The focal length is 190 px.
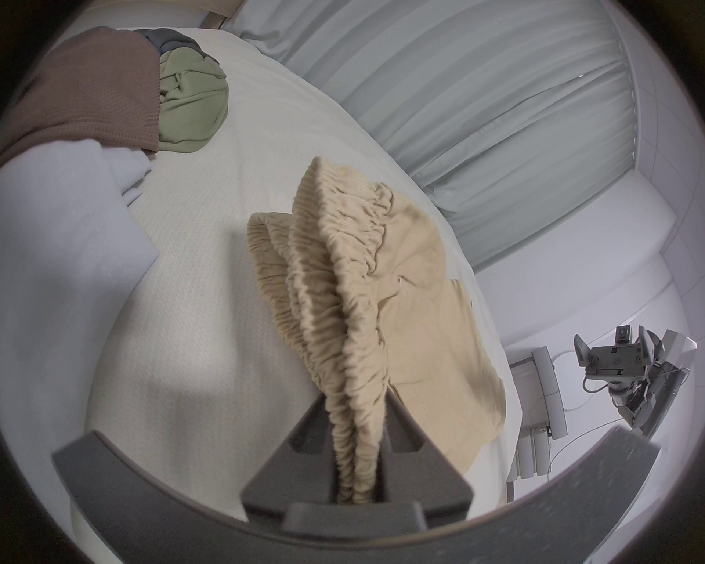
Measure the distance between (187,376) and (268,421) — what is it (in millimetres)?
42

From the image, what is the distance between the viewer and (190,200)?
0.291ft

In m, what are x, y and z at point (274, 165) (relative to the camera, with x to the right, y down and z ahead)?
(-0.075, -0.114, 0.159)

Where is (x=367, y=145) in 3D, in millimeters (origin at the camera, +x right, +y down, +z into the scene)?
(52, -474, 572)

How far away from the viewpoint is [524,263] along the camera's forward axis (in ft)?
4.983

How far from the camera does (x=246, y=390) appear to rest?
73 millimetres

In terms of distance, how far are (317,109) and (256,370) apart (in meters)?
0.571

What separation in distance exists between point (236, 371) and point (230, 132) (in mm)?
208

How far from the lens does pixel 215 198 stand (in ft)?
0.335

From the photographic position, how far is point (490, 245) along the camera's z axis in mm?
1612

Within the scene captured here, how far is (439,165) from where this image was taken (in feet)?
3.377

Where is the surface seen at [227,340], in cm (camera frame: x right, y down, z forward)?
(-5.9, 2.8, 7.8)

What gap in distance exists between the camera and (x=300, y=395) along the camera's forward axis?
0.090 meters

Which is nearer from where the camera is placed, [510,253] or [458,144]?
[458,144]

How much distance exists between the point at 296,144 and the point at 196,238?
0.643 feet

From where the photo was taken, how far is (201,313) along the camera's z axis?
0.243ft

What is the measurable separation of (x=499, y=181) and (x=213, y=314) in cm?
167.6

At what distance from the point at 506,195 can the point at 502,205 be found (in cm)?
9.6

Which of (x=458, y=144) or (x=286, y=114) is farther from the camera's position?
(x=458, y=144)

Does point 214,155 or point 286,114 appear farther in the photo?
point 286,114

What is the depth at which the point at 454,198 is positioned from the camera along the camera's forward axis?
122.4 centimetres

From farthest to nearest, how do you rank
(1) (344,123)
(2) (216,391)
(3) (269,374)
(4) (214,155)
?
(1) (344,123)
(4) (214,155)
(3) (269,374)
(2) (216,391)

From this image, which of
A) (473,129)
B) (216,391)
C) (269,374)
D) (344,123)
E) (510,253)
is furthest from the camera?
(510,253)
